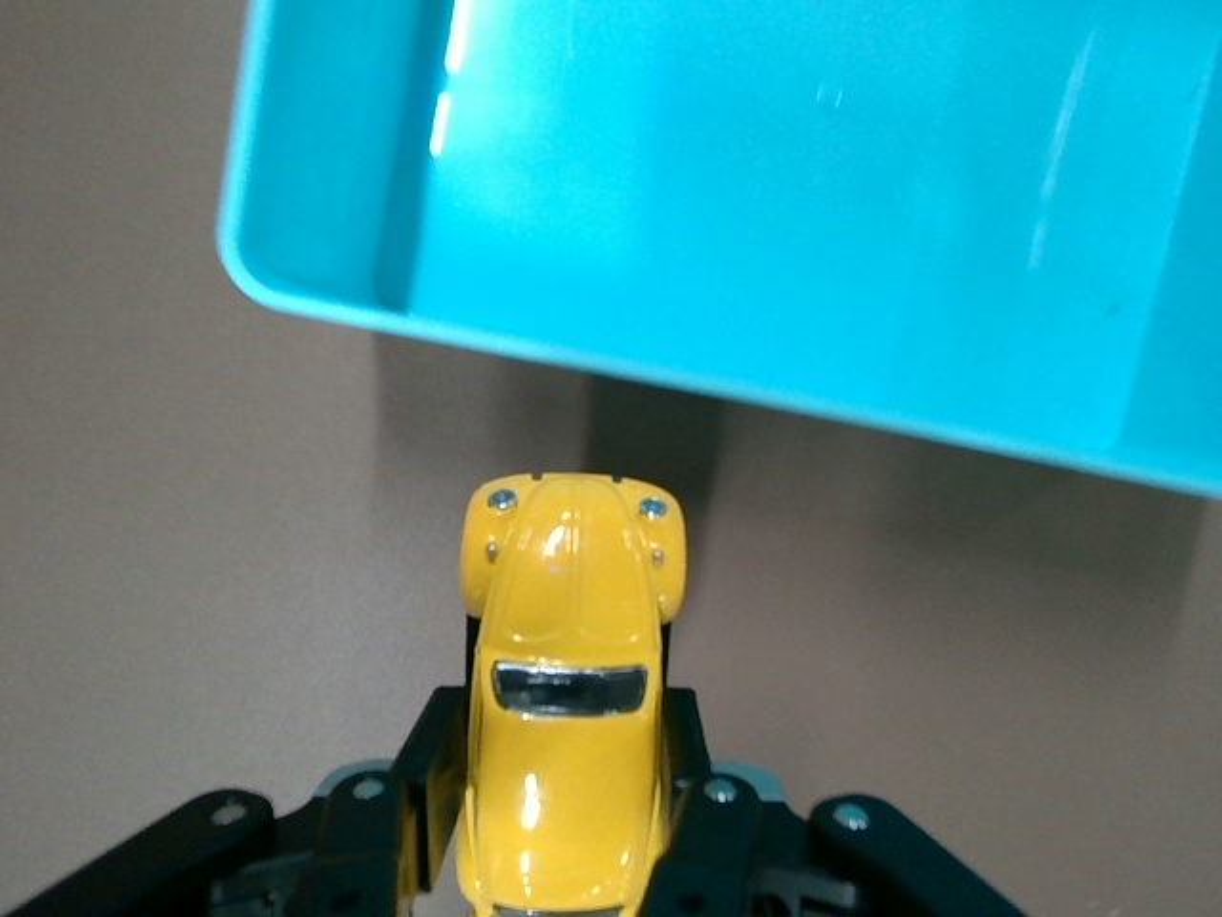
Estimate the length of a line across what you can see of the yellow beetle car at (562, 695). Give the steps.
Actual span: about 3.6 cm
Endpoints: (470, 694), (661, 697)
Apparent span = sqrt((661 - 470)^2 + (697 - 694)^2) = 191 px
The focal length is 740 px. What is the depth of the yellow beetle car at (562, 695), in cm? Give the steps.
Distance = focal length * actual span / apparent span = 740 * 3.6 / 191 = 13.9 cm
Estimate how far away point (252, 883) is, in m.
0.103
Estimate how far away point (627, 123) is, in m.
0.266
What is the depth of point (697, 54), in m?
0.267
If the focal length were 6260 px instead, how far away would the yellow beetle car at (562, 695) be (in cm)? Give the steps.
Distance = focal length * actual span / apparent span = 6260 * 3.6 / 191 = 118.0 cm
